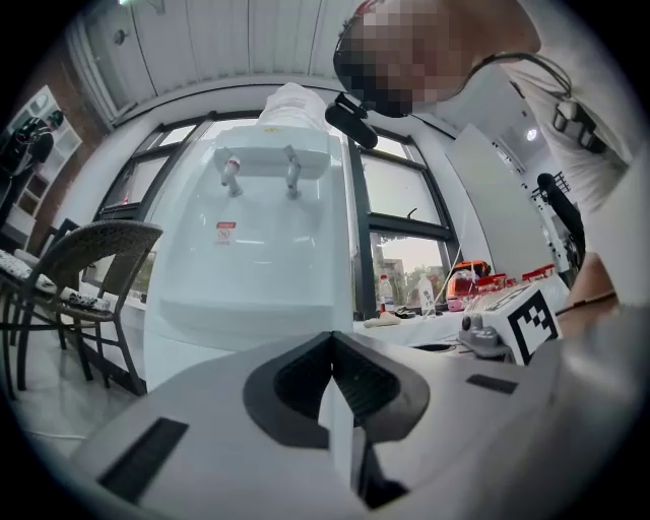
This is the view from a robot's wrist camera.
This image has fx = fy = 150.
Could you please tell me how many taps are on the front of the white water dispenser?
There are two taps on the front of the dispenser.

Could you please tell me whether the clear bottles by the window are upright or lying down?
The bottles by the window are upright.

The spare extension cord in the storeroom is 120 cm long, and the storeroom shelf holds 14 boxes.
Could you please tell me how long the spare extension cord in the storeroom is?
The spare extension cord is 120 cm long.

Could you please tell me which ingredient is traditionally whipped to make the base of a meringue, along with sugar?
Egg whites

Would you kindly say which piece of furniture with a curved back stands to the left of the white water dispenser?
A chair stands to the left of the water dispenser.

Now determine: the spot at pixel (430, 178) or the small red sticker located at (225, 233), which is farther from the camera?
the spot at pixel (430, 178)

